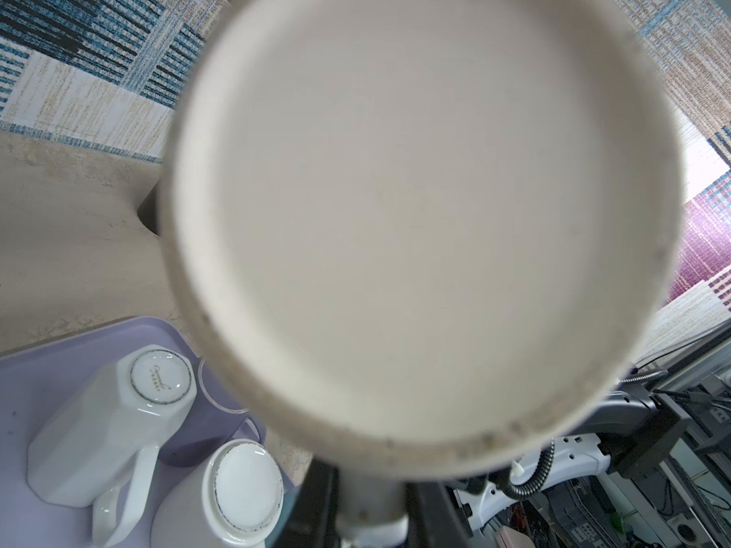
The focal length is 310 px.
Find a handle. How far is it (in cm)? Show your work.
Pixel: (102, 518)
Endpoints: (111, 484), (144, 509)
Apparent span = sqrt((144 - 111)^2 + (509 - 484)^2) = 41 px
Real span ≈ 3.1 cm
Distance = focal length * real span / apparent span = 310 * 3.1 / 41 = 23.4 cm
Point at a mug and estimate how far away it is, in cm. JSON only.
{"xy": [93, 450], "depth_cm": 22.3}
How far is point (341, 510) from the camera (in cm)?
7.0
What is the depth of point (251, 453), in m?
0.30
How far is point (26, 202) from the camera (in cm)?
37.7
